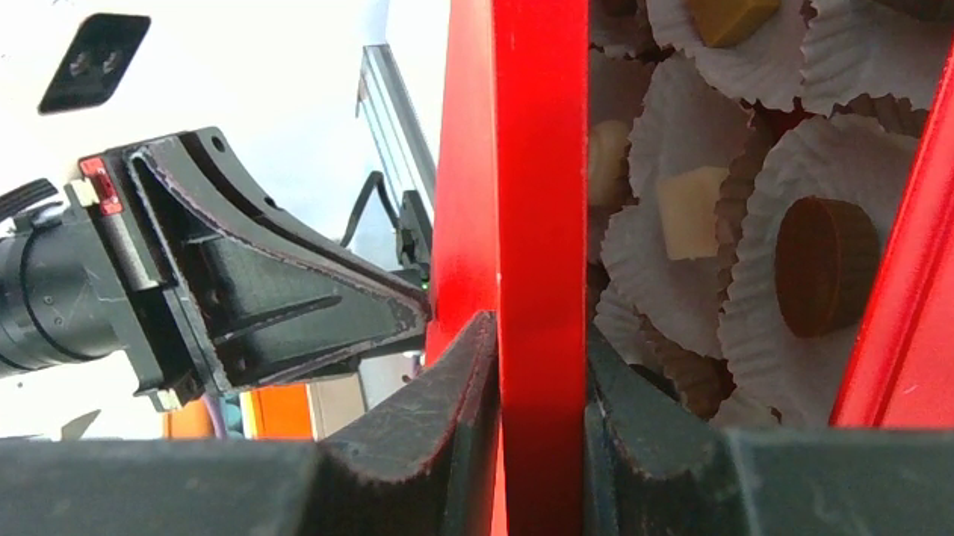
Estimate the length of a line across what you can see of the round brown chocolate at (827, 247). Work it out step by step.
Actual size ≈ 3.7 cm
Edge pixels: (827, 200), (827, 331)
Size in pixels = 331 - 200 = 131 px
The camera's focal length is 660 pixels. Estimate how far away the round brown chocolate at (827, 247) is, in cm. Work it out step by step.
Distance = focal length · actual size / size in pixels = 660 · 3.7 / 131 = 18.6 cm
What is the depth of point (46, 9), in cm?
21.4
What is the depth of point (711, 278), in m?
0.231
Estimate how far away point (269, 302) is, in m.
0.261
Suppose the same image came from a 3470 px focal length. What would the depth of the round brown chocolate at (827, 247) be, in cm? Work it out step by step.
Distance = focal length · actual size / size in pixels = 3470 · 3.7 / 131 = 98.0 cm
